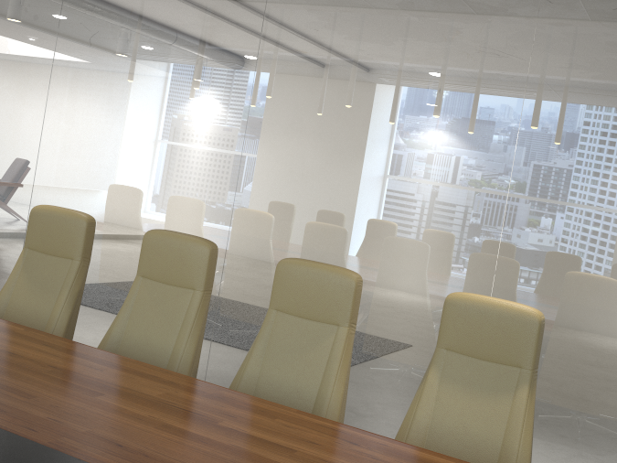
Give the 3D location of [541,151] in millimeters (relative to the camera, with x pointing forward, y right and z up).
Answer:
(5031, 1457, 500)

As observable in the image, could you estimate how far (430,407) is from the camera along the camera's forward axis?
11.4 feet

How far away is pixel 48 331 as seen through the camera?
168 inches

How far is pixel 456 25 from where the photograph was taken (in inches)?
208

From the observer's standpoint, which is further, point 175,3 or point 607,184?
point 175,3

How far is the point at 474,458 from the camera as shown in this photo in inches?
132

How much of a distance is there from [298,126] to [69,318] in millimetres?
2258

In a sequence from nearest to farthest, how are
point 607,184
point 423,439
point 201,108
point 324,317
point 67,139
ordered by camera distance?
point 423,439 → point 324,317 → point 607,184 → point 201,108 → point 67,139

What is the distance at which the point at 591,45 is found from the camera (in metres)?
4.90

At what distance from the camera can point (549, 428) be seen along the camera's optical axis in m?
4.99

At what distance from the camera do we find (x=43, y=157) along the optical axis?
6873 millimetres

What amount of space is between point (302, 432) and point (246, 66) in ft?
12.1

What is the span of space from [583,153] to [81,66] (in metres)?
4.09

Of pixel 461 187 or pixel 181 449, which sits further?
pixel 461 187

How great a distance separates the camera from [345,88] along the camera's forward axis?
18.5 feet

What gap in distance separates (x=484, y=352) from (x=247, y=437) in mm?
1200

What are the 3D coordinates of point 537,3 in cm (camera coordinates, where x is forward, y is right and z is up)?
(505, 145, 144)

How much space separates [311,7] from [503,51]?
57.2 inches

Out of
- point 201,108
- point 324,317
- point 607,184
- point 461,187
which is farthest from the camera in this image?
point 201,108

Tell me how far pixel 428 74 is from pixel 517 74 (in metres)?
0.60

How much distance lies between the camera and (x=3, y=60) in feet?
23.3

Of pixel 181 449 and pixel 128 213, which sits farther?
pixel 128 213

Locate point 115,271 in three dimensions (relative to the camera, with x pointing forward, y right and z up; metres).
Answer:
(6.50, -1.54, -0.31)
